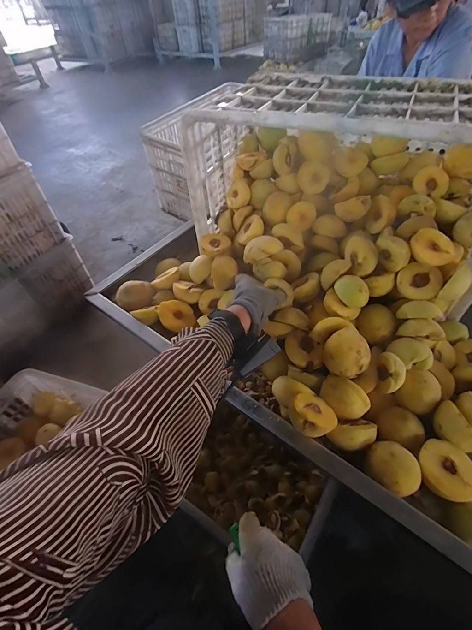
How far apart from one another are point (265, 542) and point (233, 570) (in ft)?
0.172

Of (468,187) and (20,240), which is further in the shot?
(20,240)

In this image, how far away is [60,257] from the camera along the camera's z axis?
3.760 ft

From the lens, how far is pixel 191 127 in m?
0.521

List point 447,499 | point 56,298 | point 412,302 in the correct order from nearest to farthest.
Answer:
point 447,499 → point 412,302 → point 56,298

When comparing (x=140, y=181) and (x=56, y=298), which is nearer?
(x=56, y=298)

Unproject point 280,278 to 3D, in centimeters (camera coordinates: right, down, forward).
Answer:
(8.5, -7.0, 59.0)

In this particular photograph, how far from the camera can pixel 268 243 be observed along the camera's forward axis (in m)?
0.590

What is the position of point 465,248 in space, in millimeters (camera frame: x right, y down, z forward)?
(399, -115, 533)

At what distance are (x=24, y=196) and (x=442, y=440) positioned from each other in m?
1.184

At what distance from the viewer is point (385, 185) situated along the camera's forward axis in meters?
0.654

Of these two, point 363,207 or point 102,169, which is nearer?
point 363,207

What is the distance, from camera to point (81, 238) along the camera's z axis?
5.371ft

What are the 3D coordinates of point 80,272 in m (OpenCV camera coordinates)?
(-0.622, -0.169, 1.228)

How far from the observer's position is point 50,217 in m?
1.067

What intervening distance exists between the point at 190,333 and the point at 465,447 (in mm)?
421

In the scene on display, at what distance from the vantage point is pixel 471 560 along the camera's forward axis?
13.93 inches

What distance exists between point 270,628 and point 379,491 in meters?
0.192

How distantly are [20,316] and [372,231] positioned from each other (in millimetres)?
1142

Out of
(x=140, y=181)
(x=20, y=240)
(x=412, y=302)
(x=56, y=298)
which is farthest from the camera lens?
(x=140, y=181)

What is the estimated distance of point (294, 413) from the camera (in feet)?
1.432

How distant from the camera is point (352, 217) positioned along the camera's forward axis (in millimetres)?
605

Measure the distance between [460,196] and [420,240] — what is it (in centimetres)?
19.0
